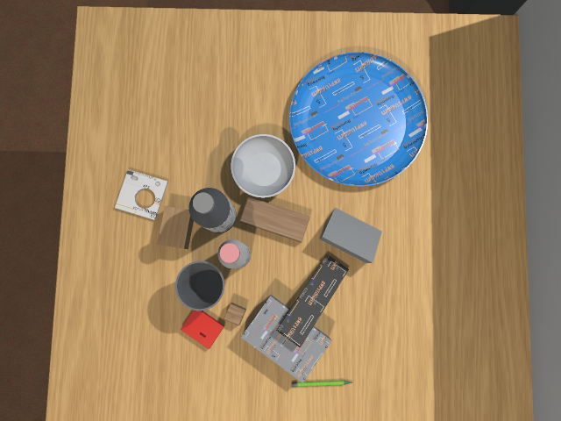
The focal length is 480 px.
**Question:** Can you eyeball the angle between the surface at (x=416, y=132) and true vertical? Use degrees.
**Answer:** 61

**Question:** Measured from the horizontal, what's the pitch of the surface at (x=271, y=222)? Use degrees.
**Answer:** 0

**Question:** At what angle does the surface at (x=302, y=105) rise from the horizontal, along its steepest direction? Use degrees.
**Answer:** 24

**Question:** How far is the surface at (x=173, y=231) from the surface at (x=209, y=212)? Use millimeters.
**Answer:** 157

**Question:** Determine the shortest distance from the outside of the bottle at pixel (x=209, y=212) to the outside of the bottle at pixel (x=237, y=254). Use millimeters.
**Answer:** 24

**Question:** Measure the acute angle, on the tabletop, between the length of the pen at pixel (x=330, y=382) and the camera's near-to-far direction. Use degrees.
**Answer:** 90

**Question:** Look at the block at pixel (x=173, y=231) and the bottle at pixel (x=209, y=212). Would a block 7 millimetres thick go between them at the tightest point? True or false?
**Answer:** true

